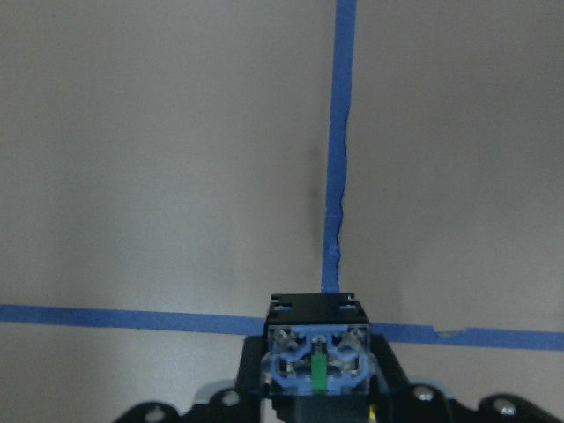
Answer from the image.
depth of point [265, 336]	5.6 inches
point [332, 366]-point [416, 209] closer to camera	point [332, 366]
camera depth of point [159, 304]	8.5 inches
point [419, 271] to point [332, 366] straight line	3.6 inches
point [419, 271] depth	8.2 inches
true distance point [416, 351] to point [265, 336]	4.2 inches
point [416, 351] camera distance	8.3 inches
